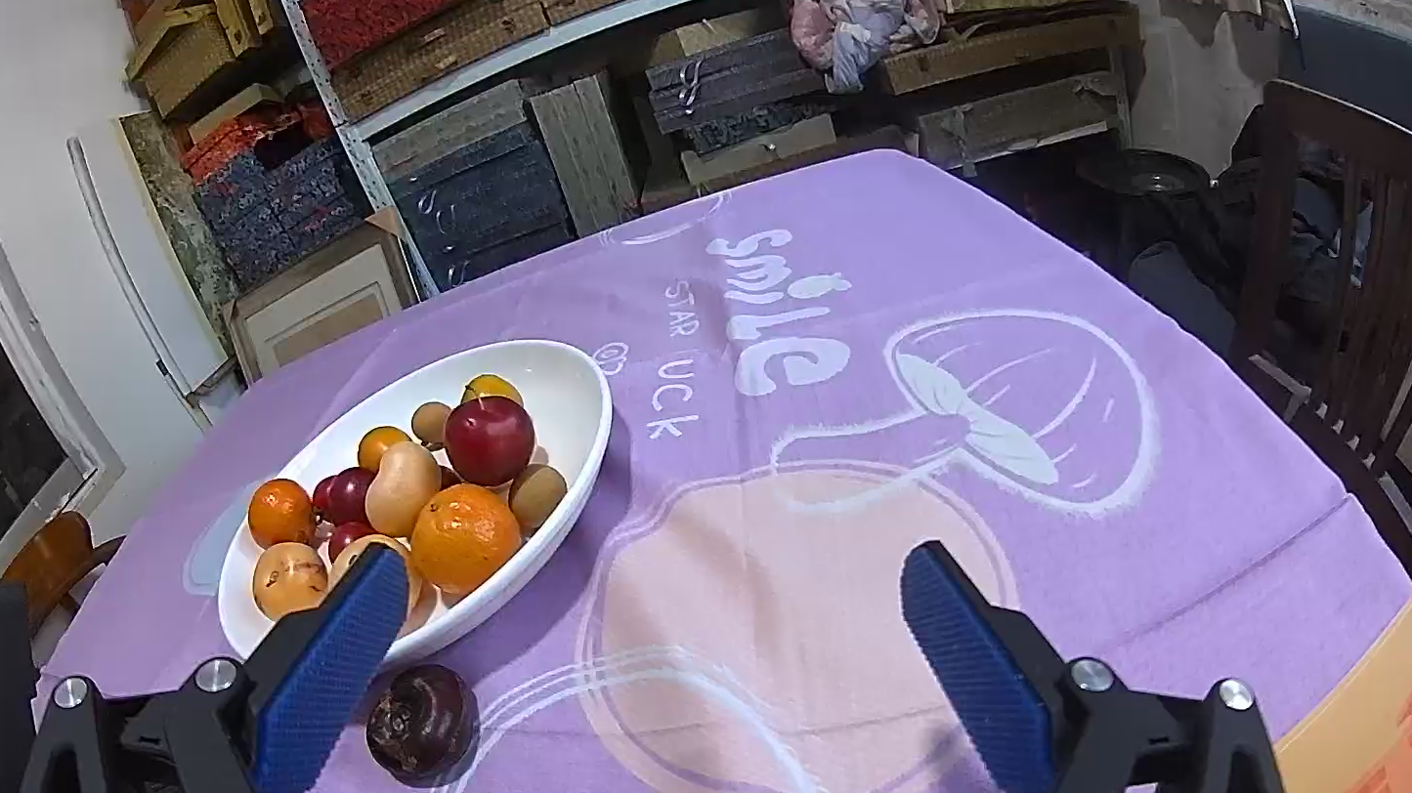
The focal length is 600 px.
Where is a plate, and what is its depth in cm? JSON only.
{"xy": [562, 388], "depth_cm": 34.2}
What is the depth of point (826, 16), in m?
1.07
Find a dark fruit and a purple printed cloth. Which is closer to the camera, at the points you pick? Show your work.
Dark fruit: at (492, 440), depth ≈ 24.8 cm
Purple printed cloth: at (724, 789), depth ≈ 14.9 cm
Depths: 14.9 < 24.8
Answer: purple printed cloth
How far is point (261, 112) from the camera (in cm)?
138.0
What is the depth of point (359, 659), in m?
0.09
